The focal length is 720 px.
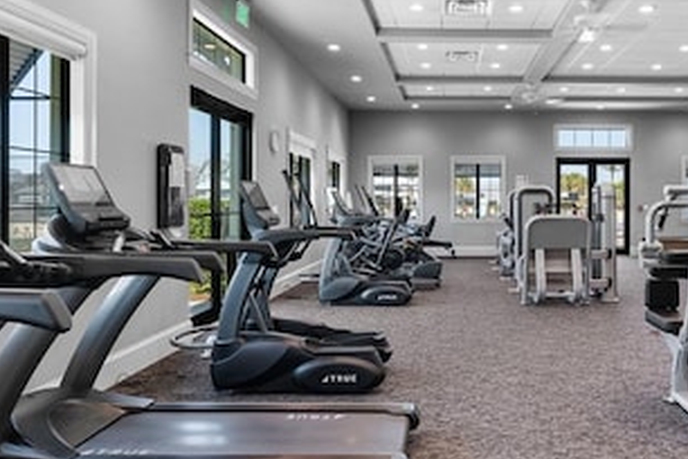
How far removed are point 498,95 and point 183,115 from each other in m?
8.54

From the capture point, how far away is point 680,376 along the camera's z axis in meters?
3.52

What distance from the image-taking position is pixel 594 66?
35.0ft

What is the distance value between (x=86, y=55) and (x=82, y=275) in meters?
2.40

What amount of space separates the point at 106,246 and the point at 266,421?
100 cm

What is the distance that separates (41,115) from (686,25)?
7092 millimetres

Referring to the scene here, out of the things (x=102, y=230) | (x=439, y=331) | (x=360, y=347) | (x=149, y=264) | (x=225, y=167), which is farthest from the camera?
(x=225, y=167)

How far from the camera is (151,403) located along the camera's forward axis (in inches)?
139

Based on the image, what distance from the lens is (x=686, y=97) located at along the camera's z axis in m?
12.8

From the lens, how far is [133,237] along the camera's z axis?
3210 millimetres

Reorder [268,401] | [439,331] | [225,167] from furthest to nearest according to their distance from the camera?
[225,167] → [439,331] → [268,401]

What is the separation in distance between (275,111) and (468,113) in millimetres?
7270

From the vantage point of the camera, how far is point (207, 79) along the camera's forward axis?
6.52m

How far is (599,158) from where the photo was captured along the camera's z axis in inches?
589

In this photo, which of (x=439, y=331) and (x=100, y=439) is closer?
(x=100, y=439)

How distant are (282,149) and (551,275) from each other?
377 cm

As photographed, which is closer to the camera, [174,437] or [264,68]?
[174,437]

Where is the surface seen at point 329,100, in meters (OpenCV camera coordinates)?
(-0.20, -2.30, 13.08)

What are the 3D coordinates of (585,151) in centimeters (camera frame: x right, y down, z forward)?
(527, -170, 1509)

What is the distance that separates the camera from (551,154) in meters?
15.1

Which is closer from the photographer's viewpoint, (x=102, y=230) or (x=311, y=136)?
(x=102, y=230)

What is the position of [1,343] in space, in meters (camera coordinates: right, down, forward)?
(-1.57, 0.53, 3.70)

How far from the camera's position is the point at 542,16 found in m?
8.12
